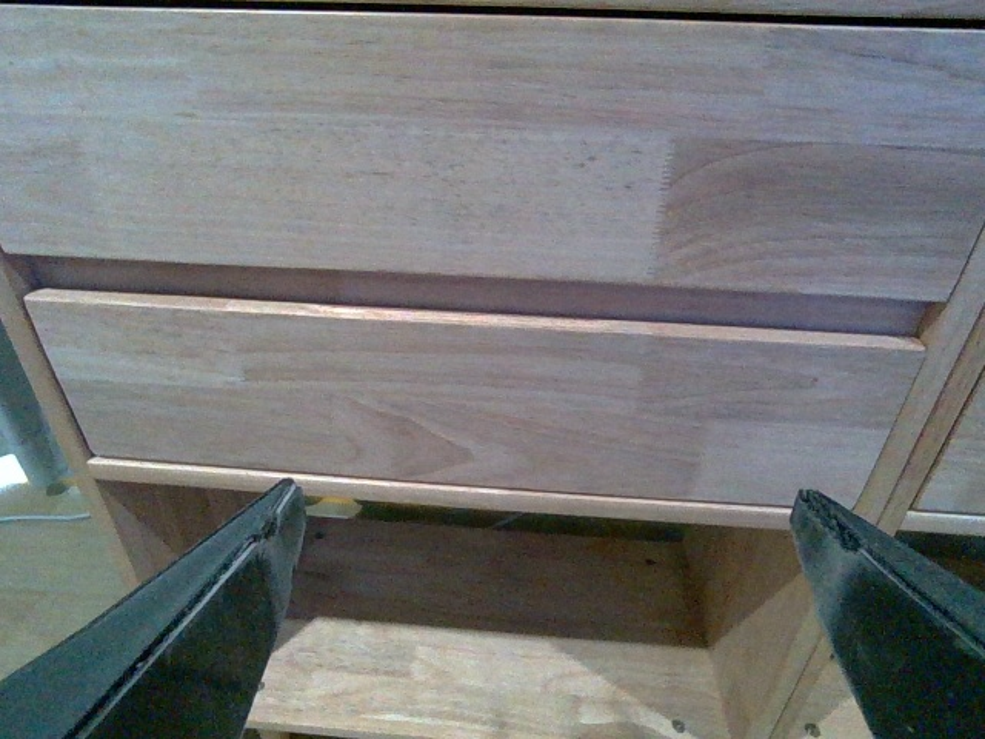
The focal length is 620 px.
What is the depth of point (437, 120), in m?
0.304
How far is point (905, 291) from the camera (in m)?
0.334
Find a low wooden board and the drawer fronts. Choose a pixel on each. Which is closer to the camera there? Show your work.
Low wooden board: at (464, 678), depth ≈ 68.4 cm
Drawer fronts: at (479, 393), depth ≈ 39.0 cm
Compare the depths: 39.0 < 68.4
Answer: drawer fronts
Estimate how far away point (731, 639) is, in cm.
64.9
